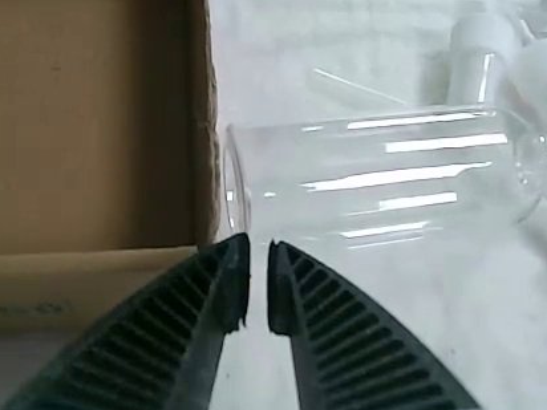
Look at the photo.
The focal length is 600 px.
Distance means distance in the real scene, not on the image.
How far is the point at (126,161) away from the point at (146,216)? No need to be exact.
Answer:
about 21 mm
How far is the point at (194,142) away from the point at (312,382)? No need to be exact.
Answer:
about 105 mm
How far is the point at (502,284) away from the point at (243,386)? No need to be exact.
Answer:
about 90 mm
Work out how far the point at (243,386) is from the camera's viewpoint. No need to be exact.
Answer:
about 176 mm
Say which is nearer to the lens: the point at (126,161) or the point at (312,382).
Answer:
the point at (312,382)
Are the camera and the point at (502,284) more than 400 mm apart? Return a boolean.
Answer:
false
Compute the depth of the point at (146,216) in camera coordinates. No need to be exact.
Answer:
about 192 mm
how far away is the point at (194,142) from the camera in this shot
No need to be exact.
Answer:
about 183 mm
